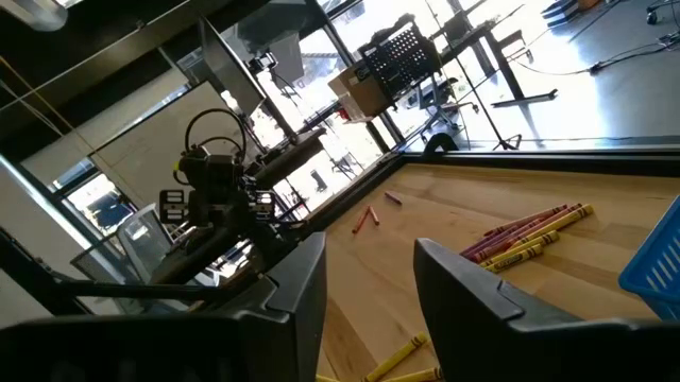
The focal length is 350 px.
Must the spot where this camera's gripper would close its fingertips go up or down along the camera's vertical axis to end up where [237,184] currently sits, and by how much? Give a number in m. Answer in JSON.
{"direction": "up", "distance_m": 0.032}

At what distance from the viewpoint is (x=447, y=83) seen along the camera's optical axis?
134.45 inches

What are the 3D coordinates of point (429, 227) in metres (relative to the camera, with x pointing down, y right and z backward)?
(0.052, 0.122, -0.507)

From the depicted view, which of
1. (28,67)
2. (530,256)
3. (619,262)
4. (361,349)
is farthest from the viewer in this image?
(28,67)

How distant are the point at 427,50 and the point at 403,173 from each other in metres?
1.88

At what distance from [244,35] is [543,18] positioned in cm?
311.5

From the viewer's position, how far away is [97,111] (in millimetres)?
3090

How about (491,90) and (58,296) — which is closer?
(58,296)

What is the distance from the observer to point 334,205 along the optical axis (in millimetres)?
820

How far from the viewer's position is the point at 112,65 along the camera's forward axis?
9.888ft

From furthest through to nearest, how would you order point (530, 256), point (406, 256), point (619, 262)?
point (406, 256) > point (530, 256) > point (619, 262)

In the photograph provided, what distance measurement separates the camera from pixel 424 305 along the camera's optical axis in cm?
9.7

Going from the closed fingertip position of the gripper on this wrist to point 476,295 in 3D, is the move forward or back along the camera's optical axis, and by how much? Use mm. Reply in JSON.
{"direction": "back", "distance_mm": 40}

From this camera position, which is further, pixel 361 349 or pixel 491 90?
pixel 491 90

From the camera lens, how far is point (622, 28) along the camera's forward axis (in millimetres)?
3061

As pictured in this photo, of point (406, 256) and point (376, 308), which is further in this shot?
point (406, 256)

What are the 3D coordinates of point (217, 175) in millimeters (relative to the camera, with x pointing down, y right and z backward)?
(-28, -220, -588)

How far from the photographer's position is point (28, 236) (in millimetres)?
2881

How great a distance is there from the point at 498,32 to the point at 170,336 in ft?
13.53

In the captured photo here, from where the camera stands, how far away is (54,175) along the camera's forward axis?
3.01 metres

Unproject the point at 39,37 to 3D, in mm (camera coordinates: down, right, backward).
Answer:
(-1263, -2507, -2798)

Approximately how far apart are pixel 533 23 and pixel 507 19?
356mm

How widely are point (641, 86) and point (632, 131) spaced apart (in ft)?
1.84

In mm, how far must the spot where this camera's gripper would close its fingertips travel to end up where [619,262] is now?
275

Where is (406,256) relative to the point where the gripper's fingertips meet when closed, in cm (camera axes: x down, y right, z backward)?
(7.0, 7.2, -36.9)

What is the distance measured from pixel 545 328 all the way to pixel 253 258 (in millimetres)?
770

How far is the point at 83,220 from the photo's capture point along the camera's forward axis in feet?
10.06
